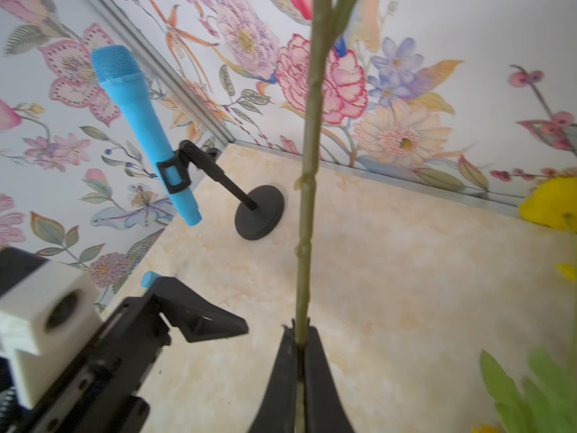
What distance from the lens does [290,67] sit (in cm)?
33.1

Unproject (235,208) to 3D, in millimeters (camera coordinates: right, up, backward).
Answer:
(-117, 19, -545)

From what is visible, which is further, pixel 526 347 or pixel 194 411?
pixel 194 411

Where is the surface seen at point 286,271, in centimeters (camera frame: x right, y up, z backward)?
(-0.2, -8.1, -39.2)

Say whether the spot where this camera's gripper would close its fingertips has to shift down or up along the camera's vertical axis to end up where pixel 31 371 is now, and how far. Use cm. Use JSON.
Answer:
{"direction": "down", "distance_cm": 2.8}

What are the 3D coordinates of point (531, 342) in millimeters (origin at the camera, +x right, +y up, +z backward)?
(220, -106, -212)

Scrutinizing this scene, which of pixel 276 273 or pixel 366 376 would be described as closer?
pixel 366 376

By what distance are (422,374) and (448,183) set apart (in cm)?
22.6

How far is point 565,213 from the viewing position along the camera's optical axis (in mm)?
229

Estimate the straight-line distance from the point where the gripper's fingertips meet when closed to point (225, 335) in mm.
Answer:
130

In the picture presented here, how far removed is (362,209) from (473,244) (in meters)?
0.147

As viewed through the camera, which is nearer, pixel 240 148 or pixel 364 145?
pixel 364 145

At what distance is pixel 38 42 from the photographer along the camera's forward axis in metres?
0.466

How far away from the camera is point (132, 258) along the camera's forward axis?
683 mm

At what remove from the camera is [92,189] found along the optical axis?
1.921ft

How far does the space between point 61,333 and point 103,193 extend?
1.910ft

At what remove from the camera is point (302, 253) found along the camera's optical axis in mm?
84

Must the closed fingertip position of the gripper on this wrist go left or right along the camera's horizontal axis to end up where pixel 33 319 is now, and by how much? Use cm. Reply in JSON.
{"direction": "left", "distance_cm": 11.6}

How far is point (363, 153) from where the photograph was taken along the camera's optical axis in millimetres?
392

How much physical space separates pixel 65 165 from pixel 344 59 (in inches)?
24.20

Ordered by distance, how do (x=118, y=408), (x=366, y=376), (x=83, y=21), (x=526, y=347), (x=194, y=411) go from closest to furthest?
(x=118, y=408), (x=526, y=347), (x=366, y=376), (x=194, y=411), (x=83, y=21)

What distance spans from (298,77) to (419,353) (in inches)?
13.88

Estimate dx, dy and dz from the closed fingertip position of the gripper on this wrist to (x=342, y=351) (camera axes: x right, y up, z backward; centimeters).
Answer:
(6.1, -10.4, -19.7)

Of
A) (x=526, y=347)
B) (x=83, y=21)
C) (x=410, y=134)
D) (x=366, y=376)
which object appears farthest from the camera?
(x=83, y=21)

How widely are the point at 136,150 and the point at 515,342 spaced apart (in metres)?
0.758

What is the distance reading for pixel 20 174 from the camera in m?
0.506

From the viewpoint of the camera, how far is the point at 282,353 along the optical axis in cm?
8.2
